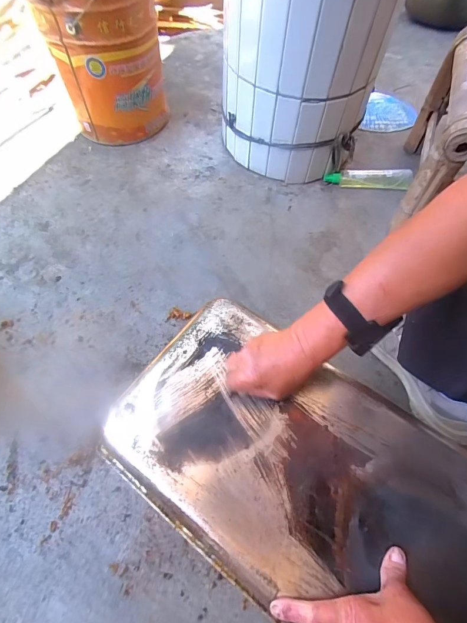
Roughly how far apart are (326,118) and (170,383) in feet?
2.176

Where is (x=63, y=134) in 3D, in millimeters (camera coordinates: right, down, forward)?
(-843, -877, 1644)

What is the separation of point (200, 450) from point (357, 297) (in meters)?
0.271

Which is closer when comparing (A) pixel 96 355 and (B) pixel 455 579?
(B) pixel 455 579

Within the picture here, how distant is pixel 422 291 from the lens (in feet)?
1.138

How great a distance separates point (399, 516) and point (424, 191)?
0.575m

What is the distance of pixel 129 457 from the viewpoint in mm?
429

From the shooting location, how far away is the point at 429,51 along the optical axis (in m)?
1.553

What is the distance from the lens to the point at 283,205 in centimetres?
87.1

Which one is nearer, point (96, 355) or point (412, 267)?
point (412, 267)

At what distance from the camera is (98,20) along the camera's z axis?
2.436 ft

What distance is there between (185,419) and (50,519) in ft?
0.987

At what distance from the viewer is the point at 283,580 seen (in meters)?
0.371

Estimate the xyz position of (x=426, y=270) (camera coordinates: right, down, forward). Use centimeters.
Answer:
(19.1, -4.1, 33.6)

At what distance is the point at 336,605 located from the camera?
0.344 metres

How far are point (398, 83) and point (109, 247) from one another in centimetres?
100.6

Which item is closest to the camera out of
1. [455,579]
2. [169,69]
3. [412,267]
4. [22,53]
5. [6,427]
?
[412,267]

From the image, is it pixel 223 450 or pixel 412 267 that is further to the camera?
pixel 223 450

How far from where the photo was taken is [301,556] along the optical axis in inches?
15.05

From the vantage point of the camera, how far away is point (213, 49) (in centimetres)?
123.8

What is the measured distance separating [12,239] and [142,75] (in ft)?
1.735

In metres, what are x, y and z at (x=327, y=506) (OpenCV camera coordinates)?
(0.113, 0.234, 0.405)

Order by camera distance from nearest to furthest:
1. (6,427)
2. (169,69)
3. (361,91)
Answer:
1. (6,427)
2. (361,91)
3. (169,69)
